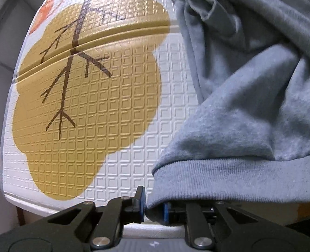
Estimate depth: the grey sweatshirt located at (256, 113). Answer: Close to 6.6 in.
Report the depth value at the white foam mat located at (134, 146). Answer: It's roughly 8.2 in from the lens.
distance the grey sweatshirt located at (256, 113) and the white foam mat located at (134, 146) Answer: Looks like 5.8 in.
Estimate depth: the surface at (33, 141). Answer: Around 9.9 in.
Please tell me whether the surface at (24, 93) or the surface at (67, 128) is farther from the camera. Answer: The surface at (24, 93) is further away.
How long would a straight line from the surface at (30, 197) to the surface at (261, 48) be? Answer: They're about 17.2 in apart.
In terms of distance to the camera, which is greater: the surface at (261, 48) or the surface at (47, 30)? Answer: The farther one is the surface at (47, 30).
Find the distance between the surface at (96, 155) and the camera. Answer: The camera is 8.4 in from the surface at (96, 155).
